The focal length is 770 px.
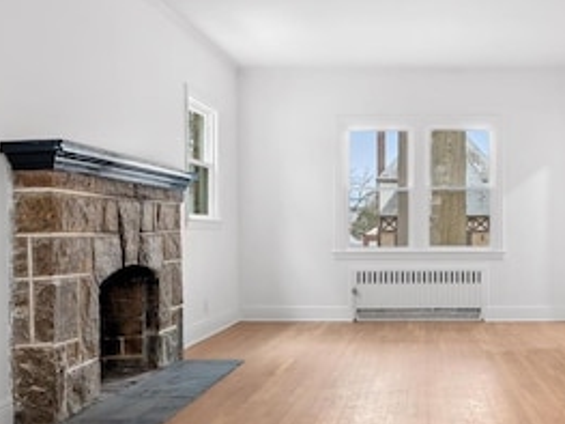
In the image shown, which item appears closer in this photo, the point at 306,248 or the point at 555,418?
the point at 555,418

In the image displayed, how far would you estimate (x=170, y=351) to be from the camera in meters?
5.79

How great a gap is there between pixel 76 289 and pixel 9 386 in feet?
1.86

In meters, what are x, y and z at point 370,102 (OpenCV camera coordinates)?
(0.98, -1.20, 8.56)

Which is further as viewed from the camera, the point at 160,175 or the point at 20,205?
the point at 160,175

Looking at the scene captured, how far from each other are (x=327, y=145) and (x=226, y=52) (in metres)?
1.44

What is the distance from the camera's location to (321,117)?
863 centimetres

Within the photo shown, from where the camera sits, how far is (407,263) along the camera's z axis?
8.36m

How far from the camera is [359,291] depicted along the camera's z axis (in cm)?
839

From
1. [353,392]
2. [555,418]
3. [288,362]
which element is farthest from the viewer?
[288,362]

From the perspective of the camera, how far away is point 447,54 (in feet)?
25.2

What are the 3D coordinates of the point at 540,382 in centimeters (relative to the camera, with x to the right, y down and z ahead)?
(169, 111, 484)

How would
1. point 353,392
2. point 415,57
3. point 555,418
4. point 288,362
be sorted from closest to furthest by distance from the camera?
point 555,418 → point 353,392 → point 288,362 → point 415,57

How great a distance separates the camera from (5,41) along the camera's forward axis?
13.6 ft

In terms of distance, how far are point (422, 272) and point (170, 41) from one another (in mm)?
3559

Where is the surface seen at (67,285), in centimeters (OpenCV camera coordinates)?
(-107, 38, 418)

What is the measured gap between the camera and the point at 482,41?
7.10 m

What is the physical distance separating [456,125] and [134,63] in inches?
153

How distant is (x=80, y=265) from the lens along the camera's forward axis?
4330 millimetres

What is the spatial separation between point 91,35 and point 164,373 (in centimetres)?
225

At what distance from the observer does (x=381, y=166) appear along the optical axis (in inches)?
339

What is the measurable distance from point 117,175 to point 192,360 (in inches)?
73.7

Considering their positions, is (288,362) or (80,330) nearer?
(80,330)
